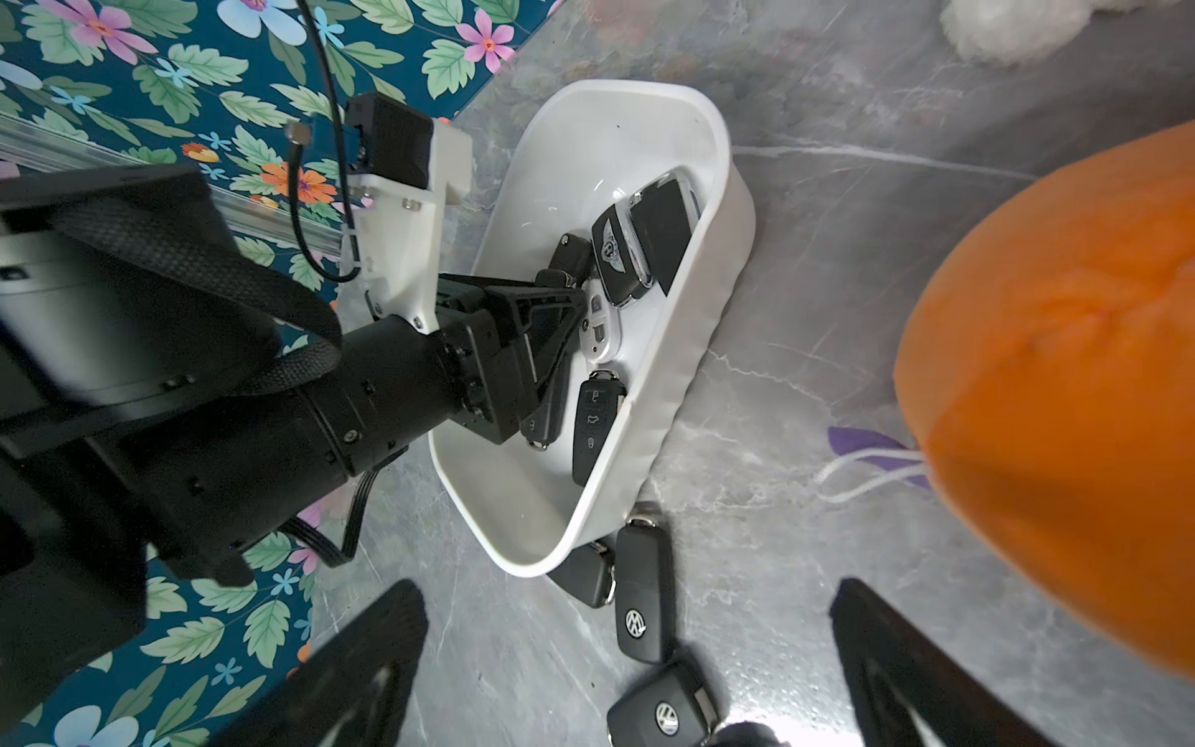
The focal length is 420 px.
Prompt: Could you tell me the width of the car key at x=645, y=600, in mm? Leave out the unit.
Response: 31

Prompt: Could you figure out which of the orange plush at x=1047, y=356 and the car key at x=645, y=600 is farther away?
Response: car key

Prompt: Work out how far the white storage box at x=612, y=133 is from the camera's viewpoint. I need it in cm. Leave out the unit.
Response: 26.4

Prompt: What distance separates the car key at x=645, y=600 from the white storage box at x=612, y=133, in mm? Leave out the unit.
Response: 257

